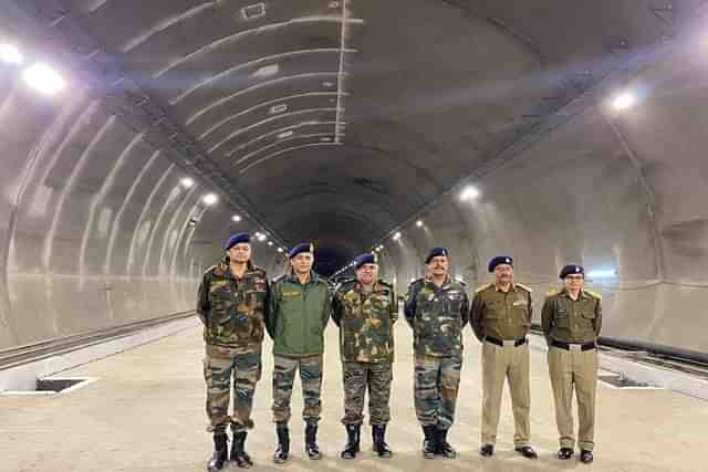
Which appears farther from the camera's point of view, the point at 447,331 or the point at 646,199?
the point at 646,199

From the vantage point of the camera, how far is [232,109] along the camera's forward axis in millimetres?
12438

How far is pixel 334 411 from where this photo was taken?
6.43m

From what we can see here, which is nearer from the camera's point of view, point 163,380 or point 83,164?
point 163,380

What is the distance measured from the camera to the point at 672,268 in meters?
10.3

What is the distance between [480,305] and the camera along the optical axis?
5.17 metres

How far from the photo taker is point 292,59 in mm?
10945

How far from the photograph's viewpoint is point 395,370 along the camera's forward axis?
936 centimetres

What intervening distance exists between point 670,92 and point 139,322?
13091mm

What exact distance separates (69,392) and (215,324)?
3.65 m

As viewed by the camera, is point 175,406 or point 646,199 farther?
point 646,199

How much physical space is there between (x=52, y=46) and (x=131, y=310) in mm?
9279

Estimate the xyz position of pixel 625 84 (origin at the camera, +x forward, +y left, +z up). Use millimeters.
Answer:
(8328, -3805, 2123)

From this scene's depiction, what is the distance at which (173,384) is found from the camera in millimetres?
8031

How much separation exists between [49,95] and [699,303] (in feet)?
33.9

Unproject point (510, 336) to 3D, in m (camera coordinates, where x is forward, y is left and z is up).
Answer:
(5.02, -1.32, -0.85)

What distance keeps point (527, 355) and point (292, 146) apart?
44.0 feet

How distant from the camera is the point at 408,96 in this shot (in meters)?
12.3

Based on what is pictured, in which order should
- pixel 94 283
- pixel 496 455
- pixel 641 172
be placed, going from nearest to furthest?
pixel 496 455 < pixel 641 172 < pixel 94 283

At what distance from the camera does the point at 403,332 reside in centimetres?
1633

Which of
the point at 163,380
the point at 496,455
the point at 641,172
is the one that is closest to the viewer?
the point at 496,455

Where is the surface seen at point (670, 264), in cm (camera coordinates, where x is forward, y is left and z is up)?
(1035, -552, -50)

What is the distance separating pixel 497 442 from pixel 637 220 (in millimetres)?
7276
